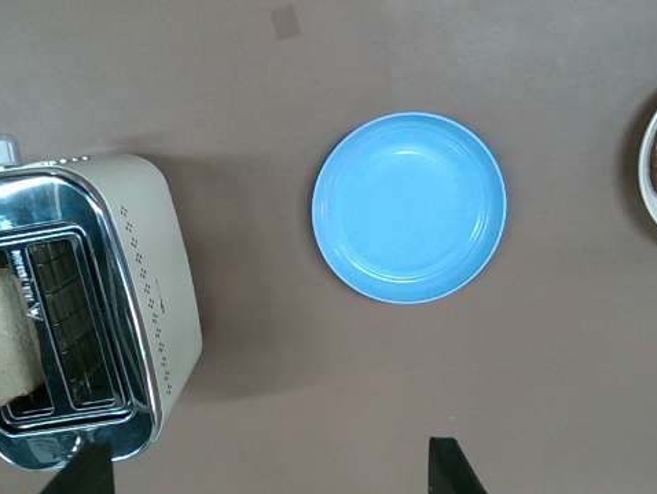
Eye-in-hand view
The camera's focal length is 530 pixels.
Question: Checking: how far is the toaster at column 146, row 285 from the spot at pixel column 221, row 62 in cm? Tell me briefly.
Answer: Somewhere around 24.5cm.

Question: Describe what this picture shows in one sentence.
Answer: A view from above shows a toaster holding a slice of bread, an empty blue plate, and the edge of a white dish on a brownish-grey surface, with dark gripper fingers at the bottom.

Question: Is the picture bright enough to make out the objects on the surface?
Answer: Yes, the lighting is bright enough to see the objects clearly.

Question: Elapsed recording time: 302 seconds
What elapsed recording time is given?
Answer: The elapsed recording time is 302 seconds.

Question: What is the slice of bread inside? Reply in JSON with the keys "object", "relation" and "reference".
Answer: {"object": "slice of bread", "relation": "in", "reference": "toaster"}

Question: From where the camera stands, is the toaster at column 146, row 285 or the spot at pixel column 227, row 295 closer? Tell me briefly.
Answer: It's the toaster at column 146, row 285.

